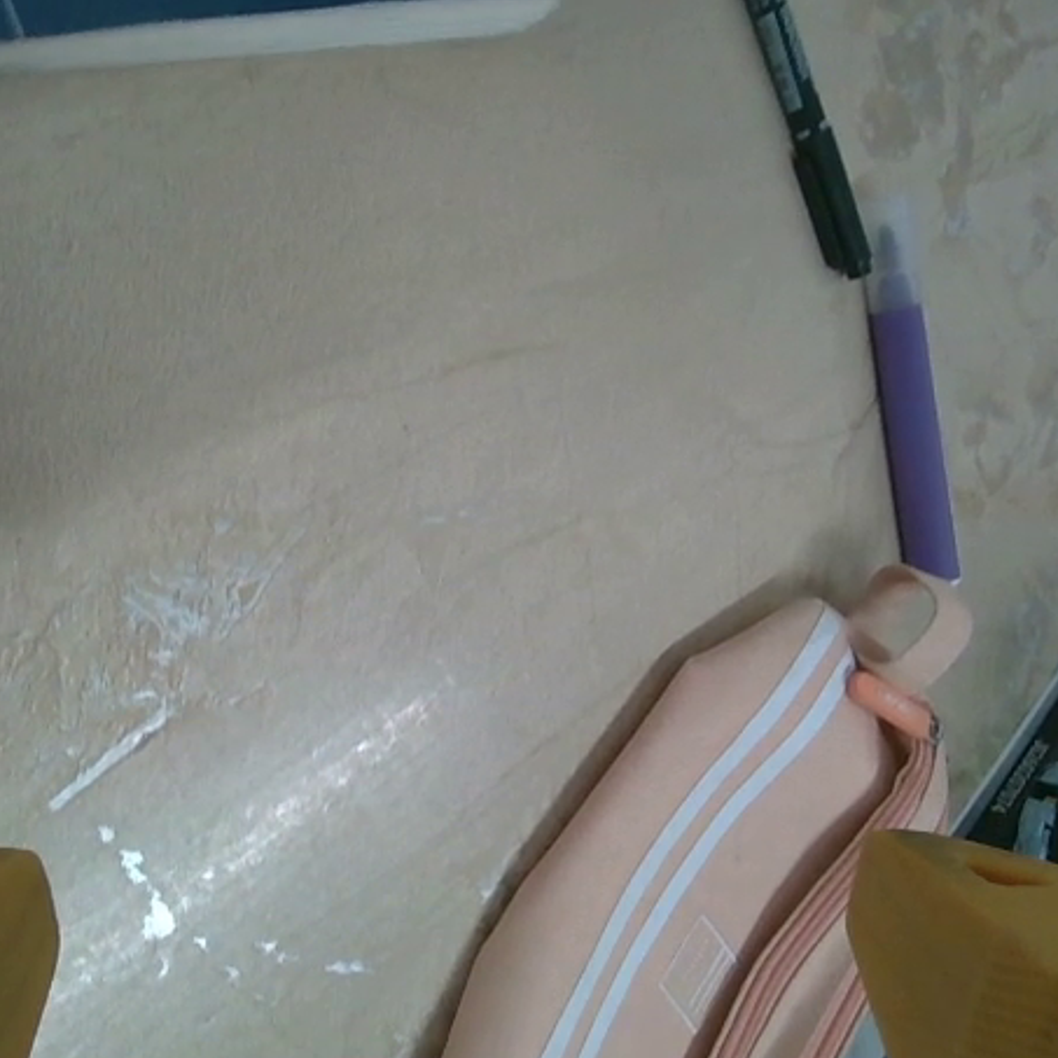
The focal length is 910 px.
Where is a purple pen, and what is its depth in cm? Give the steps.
Position in the image: (898, 318)
Edges: (878, 396), (933, 388)
Size in the image = sqrt((933 - 878)^2 + (396 - 388)^2) = 56 px
Actual size ≈ 1.7 cm
Distance from the camera = focal length * actual size / size in the image = 910 * 1.7 / 56 = 27.6 cm
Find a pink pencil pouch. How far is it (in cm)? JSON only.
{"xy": [664, 965], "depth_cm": 22.8}
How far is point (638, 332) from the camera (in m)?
0.238
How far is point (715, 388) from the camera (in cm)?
25.6
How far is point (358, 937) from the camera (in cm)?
19.3
